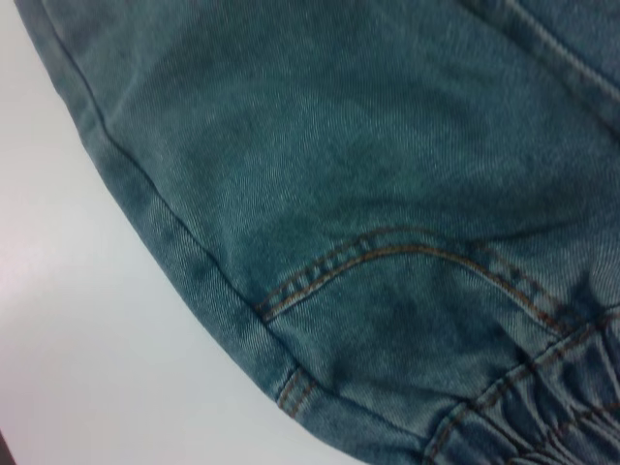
From where this photo was taken, how far away is the gathered waist? Give it in mm. Roughly is fine. Tell me briefly.
The estimated depth of the gathered waist from the camera is 200 mm.
What depth would a depth sensor at the camera report for point (152, 383)? Give it in mm. Roughly is fine. Tell me briefly.
Relative to the camera, point (152, 383) sits at a depth of 233 mm.
Would you say point (50, 384) is behind point (370, 222), depth-wise, from the camera's view?
yes
